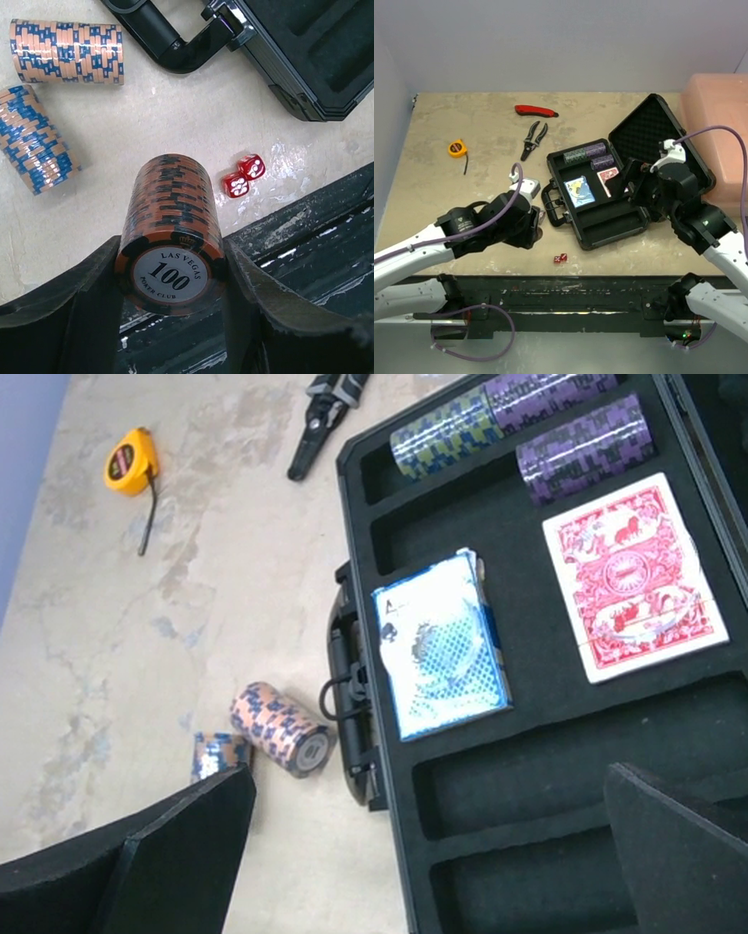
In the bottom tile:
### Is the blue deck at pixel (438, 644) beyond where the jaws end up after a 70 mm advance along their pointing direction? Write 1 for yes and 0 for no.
1

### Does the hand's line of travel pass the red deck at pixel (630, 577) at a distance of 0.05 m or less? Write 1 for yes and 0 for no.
0

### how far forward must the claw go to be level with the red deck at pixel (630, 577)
Roughly 14.8 cm

